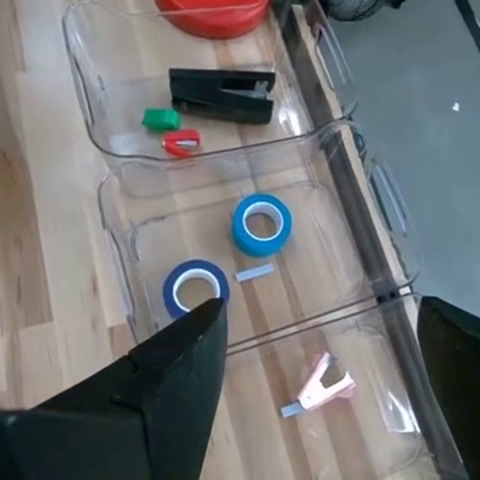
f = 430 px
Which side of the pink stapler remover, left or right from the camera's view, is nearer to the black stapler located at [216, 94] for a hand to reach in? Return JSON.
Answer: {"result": "left"}
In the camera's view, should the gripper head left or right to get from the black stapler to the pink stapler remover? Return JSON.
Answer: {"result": "right"}
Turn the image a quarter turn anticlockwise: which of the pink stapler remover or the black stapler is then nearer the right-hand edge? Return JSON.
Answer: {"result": "the pink stapler remover"}
